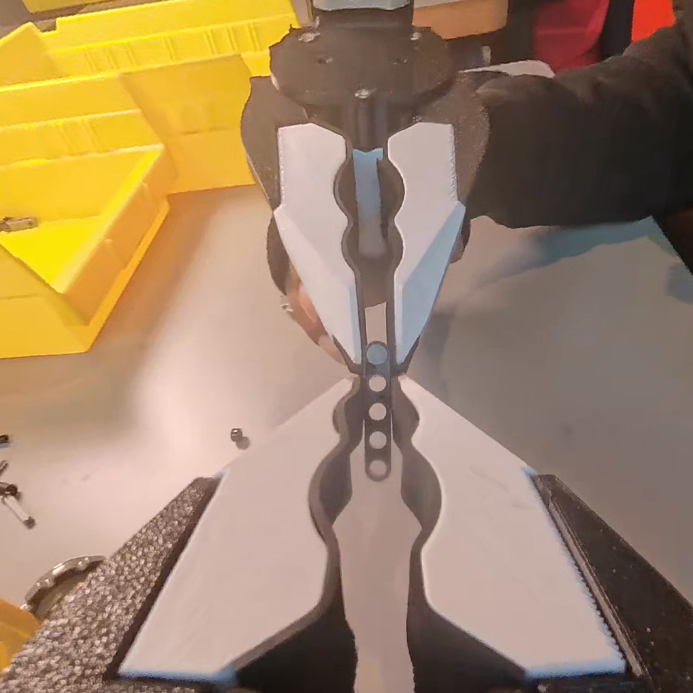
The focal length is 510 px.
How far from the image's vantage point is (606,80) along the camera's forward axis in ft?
1.064

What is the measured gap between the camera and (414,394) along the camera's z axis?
122 mm

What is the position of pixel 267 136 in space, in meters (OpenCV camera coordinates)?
(-0.027, -0.072, 0.202)

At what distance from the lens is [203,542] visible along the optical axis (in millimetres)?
79

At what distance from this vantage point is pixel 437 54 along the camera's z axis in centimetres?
22.0

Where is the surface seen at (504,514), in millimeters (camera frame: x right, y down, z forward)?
(27, 30, 82)

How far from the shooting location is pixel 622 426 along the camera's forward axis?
0.237 metres

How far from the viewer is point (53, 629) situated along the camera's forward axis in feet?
0.216

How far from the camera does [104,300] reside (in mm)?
354

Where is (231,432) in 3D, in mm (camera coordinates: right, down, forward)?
(-61, 50, 274)

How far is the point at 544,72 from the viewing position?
591mm

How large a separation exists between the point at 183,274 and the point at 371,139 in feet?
0.786

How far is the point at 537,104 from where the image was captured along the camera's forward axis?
0.321 metres
